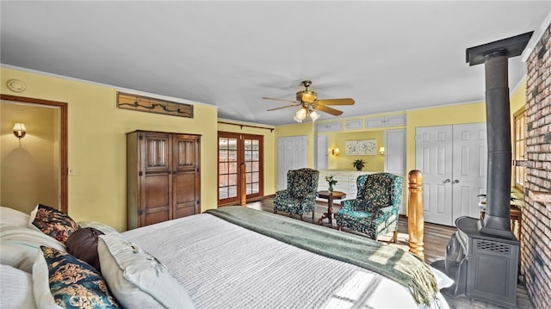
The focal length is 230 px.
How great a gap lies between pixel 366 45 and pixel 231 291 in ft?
7.00

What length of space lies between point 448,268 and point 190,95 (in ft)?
13.3

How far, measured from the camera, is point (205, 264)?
1405 mm

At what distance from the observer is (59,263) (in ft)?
2.89

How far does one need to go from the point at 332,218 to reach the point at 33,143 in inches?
206

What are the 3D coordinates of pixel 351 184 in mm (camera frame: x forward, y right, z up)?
(5488, 1801, -712)

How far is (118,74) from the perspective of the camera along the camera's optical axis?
2820 mm

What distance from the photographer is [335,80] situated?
2.95 m

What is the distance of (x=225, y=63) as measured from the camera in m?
2.44

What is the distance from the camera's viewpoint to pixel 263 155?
6.99 metres

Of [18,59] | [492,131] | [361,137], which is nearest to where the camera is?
[492,131]

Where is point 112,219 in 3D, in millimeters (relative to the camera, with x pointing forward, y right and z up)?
(3334, -2343, -940)

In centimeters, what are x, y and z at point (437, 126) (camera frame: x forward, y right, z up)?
(435, 304, 52)

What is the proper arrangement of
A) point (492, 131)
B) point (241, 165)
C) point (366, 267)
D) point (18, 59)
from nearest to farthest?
point (366, 267)
point (492, 131)
point (18, 59)
point (241, 165)

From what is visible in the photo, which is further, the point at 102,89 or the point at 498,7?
the point at 102,89

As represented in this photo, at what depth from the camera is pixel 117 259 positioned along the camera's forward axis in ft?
3.04

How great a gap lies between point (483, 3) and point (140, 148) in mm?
3761

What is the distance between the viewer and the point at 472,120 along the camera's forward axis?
4043 mm

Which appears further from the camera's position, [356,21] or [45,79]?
[45,79]

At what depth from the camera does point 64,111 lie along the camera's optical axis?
115 inches

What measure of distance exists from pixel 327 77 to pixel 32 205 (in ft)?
16.1

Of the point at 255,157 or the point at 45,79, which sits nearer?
the point at 45,79

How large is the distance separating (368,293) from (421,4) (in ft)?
5.77
